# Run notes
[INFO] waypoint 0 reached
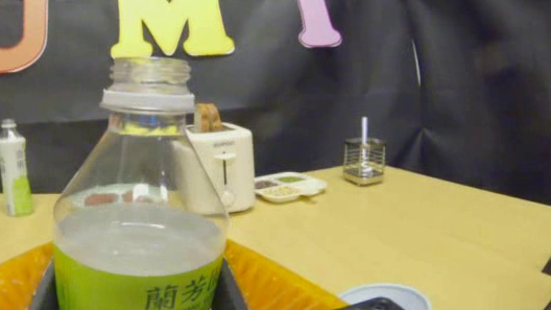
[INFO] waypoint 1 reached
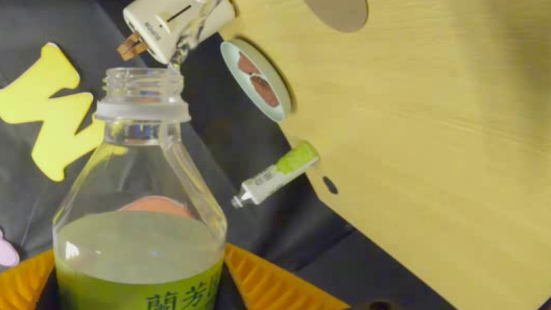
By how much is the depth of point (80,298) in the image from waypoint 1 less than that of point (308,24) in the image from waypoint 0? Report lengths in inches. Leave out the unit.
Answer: 34.8
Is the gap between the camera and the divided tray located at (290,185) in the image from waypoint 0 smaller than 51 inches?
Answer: yep
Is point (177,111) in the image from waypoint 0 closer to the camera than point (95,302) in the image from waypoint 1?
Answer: nope
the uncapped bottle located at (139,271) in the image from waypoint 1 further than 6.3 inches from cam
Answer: nope
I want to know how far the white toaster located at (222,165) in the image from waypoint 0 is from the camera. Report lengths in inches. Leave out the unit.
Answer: 22.4
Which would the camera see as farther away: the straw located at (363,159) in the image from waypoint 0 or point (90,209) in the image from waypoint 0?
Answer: straw located at (363,159) in the image from waypoint 0
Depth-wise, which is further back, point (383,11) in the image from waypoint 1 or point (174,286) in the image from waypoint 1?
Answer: point (383,11) in the image from waypoint 1
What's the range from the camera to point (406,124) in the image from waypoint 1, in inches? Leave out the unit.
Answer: 15.4
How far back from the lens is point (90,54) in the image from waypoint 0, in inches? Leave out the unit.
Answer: 27.6
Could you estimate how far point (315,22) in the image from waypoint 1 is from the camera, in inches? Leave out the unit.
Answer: 15.3
